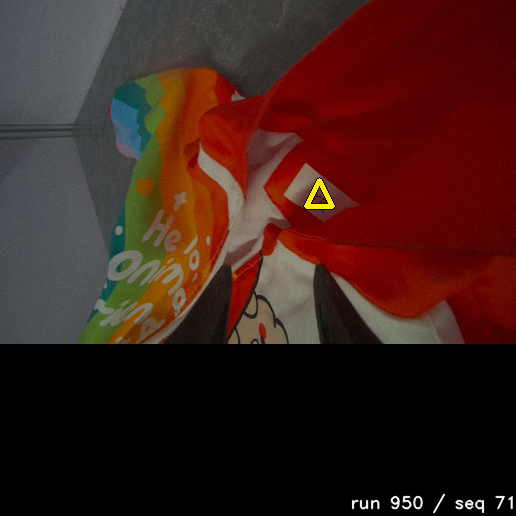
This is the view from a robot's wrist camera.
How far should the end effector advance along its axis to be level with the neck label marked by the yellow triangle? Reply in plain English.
To be level with the neck label marked by the yellow triangle, the gripper must still advance 52 millimetres.

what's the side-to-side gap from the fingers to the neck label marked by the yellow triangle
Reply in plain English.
The arm's lateral step to align the jaws with the neck label marked by the yellow triangle is 35 millimetres to the right.

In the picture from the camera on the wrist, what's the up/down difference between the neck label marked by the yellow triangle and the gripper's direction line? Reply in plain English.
To bring the jaws onto the neck label marked by the yellow triangle vertically in the wrist view, the gripper should travel 9 millimetres up.

